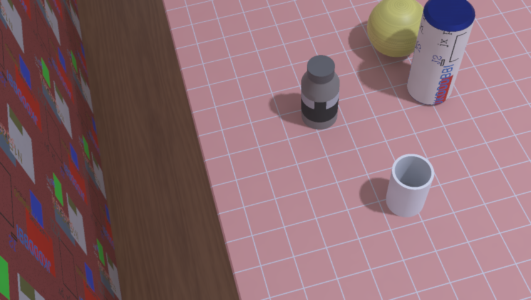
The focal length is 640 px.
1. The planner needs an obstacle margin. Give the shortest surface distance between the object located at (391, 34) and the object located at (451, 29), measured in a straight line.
14 millimeters
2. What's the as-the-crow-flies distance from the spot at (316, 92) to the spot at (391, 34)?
130 millimeters
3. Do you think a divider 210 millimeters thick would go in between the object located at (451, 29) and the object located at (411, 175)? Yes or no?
no
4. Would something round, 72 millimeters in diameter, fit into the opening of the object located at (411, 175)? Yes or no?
no
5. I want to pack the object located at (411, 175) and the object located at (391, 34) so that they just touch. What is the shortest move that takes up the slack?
163 millimeters
